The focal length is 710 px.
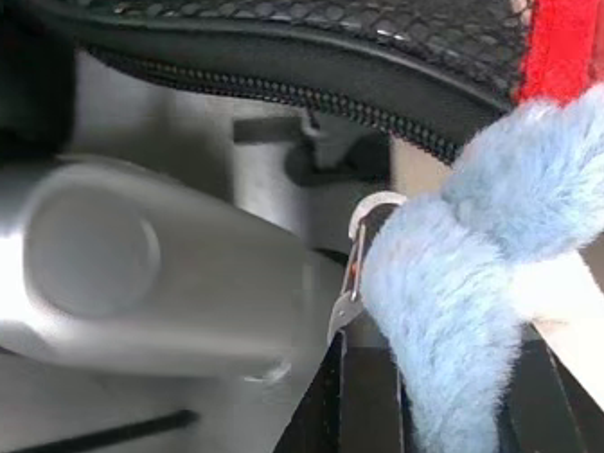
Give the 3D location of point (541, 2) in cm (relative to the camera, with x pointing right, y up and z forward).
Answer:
(5.3, 4.9, 15.5)

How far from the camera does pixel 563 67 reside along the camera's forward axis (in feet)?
0.50

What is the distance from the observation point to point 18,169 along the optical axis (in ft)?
0.94

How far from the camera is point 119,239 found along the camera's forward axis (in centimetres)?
30.2

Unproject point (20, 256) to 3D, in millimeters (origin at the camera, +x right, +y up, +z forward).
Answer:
(-103, -11, 266)

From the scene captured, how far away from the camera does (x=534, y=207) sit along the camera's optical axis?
0.08m

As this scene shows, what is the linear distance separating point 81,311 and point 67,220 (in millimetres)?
36

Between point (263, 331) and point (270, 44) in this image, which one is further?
point (263, 331)

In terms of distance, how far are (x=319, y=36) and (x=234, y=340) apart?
9.21 inches

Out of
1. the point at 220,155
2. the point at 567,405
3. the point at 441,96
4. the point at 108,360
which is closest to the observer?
the point at 567,405

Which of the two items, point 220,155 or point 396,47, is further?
point 220,155

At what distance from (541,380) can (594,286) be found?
22 millimetres

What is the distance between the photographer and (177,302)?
323 mm

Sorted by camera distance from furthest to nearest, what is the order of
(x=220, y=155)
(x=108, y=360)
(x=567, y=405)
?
(x=220, y=155)
(x=108, y=360)
(x=567, y=405)

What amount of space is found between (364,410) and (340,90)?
0.307 feet

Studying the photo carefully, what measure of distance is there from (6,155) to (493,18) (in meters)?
0.22

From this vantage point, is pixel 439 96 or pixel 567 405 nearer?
pixel 567 405

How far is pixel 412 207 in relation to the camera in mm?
87

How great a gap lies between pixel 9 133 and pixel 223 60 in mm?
181

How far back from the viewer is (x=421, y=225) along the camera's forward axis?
0.08 m

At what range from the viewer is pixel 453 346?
2.86 inches

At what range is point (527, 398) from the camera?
0.07 m

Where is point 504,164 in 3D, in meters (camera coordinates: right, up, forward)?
(0.023, 0.007, 0.081)
